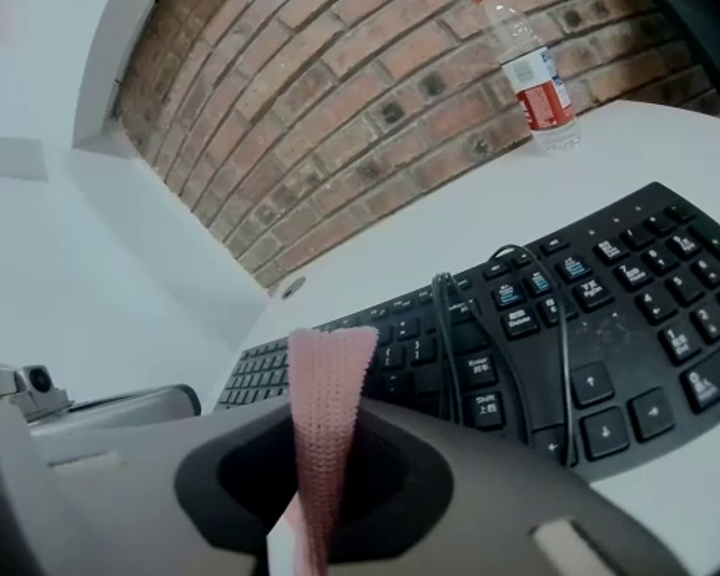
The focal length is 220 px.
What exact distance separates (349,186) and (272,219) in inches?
7.61

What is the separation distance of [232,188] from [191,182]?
13.4 centimetres

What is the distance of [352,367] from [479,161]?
40.8cm

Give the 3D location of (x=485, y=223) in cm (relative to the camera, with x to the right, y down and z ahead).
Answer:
(13.7, -6.8, 22.7)

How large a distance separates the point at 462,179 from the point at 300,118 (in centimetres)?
29.5

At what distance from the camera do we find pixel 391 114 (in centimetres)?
31.1

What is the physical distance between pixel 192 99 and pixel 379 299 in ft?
1.81

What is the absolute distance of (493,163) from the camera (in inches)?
12.39

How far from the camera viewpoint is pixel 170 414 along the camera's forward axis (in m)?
0.08

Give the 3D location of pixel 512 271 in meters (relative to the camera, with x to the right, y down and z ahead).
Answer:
(0.091, -0.010, 0.124)

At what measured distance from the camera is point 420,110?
0.30 m

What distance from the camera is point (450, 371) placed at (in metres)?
0.11

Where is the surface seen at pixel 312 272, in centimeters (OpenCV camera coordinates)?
(-9.7, -3.2, 45.0)

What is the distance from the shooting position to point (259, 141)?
1.175 feet

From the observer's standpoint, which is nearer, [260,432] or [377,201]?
[260,432]

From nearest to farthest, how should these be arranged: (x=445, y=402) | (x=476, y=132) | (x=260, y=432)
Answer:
1. (x=260, y=432)
2. (x=445, y=402)
3. (x=476, y=132)

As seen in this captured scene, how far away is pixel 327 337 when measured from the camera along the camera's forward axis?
0.08m

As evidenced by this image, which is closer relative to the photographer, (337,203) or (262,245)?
(337,203)

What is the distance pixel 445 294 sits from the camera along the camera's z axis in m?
0.14

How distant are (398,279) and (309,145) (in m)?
0.30

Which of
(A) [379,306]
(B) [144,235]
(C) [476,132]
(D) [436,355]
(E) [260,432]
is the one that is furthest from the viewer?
(B) [144,235]

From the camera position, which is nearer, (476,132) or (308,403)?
(308,403)

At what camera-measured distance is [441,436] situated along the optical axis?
0.07 m
